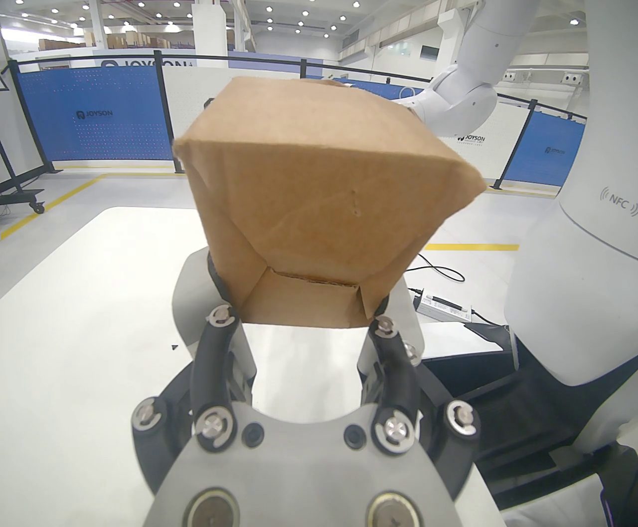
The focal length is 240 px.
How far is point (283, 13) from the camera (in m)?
4.832
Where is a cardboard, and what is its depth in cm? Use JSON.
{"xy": [320, 187], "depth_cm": 6.2}
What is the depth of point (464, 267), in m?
1.628
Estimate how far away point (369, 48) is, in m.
4.924
